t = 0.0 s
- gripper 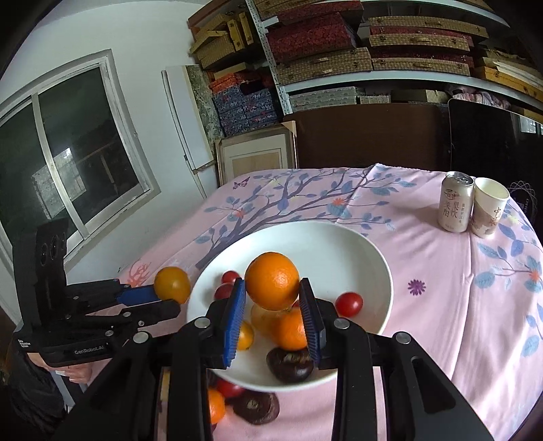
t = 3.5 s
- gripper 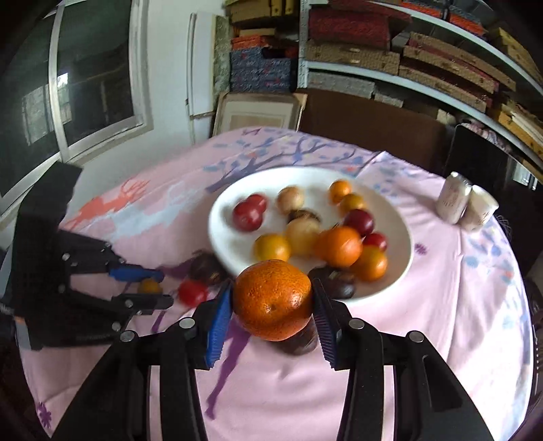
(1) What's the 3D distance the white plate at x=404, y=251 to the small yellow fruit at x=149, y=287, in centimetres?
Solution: 27.9
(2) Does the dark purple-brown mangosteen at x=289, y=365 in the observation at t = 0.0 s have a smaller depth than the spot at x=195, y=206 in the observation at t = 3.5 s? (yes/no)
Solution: Yes
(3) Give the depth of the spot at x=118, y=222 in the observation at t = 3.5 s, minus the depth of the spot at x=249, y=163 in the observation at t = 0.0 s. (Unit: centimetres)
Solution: -106.0
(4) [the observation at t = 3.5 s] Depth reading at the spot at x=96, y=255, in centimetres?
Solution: 14.4
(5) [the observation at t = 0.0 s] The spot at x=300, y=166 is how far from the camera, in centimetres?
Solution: 121.2
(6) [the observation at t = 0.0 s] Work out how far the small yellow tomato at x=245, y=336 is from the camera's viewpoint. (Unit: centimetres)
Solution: 19.6
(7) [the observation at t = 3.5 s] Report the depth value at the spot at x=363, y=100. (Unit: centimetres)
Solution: 89.4
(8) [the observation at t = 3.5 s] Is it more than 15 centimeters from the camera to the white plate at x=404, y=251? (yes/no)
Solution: Yes
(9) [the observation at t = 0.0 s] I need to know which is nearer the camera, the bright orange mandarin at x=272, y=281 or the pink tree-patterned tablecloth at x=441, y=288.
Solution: bright orange mandarin
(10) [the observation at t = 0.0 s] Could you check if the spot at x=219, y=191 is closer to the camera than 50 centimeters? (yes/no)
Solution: No
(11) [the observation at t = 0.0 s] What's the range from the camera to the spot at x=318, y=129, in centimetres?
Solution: 105.2
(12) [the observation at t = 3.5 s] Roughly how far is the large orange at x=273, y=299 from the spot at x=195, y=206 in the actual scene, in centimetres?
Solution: 25.9
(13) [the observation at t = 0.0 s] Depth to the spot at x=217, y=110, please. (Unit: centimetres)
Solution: 141.2
